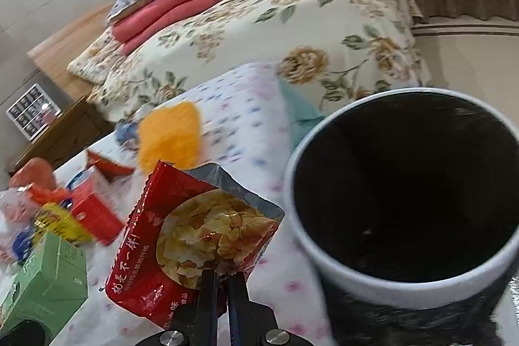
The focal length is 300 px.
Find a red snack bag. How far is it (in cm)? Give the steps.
Pixel: (193, 242)
Endpoints: (132, 212), (230, 272)
Apparent span = √((230 - 132)² + (272 - 212)²) = 115 px
Real span ≈ 4.2 cm
Depth = focal length × real span / apparent span = 300 × 4.2 / 115 = 11.0 cm
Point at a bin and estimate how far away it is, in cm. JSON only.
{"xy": [412, 208], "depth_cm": 28.6}
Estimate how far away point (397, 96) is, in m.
0.231
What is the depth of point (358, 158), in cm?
27.1
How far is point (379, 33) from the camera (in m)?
0.609
